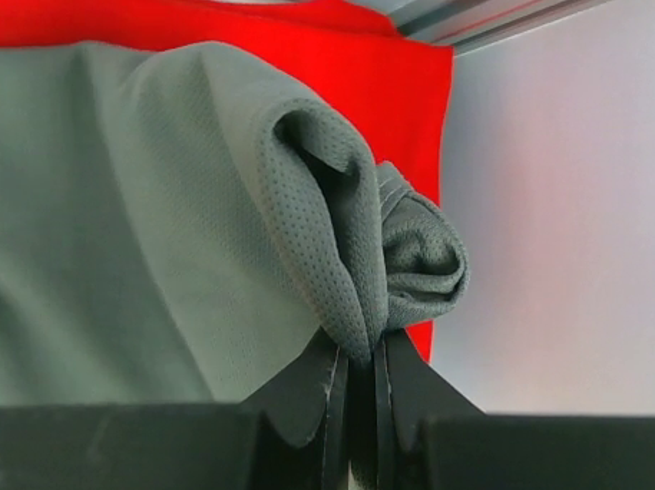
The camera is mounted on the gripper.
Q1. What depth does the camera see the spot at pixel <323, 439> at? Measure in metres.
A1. 0.077 m

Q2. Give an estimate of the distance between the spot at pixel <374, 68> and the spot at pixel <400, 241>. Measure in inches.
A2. 7.8 in

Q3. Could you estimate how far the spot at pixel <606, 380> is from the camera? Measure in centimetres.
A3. 25.8 cm

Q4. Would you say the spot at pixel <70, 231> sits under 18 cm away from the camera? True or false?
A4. false

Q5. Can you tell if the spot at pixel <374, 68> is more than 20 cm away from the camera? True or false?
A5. true

